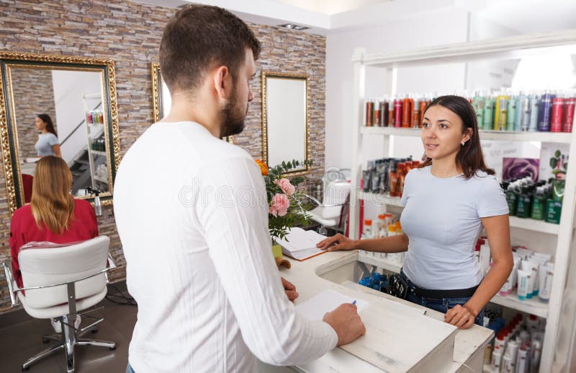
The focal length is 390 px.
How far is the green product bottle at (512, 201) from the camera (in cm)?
193.8
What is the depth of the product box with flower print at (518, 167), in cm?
229.9
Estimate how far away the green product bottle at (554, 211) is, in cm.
181.5
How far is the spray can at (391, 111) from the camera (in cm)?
235.9
